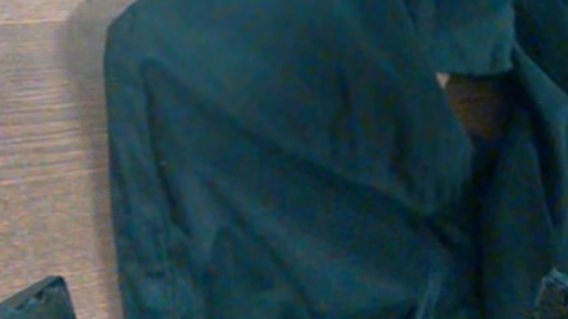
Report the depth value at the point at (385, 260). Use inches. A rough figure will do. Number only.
11
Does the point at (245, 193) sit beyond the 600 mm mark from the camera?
no
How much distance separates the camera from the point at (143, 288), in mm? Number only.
256
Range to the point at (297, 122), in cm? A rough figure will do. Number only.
29
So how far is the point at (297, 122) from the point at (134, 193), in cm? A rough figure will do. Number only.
10
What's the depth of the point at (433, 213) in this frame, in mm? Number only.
296
